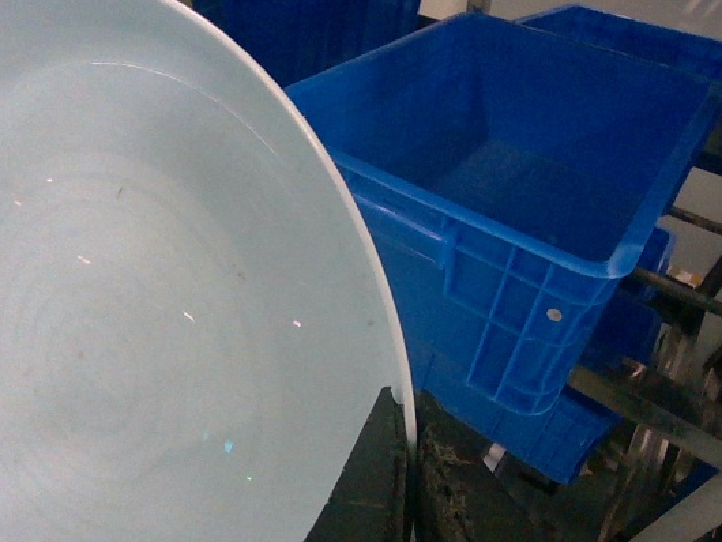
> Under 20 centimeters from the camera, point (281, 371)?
Yes.
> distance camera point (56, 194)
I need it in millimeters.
132 millimeters.
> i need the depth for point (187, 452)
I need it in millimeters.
127 millimeters.
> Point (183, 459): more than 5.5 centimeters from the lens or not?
Yes.
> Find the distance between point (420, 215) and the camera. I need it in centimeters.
39 centimeters.
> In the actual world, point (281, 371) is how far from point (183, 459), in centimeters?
4 centimeters.
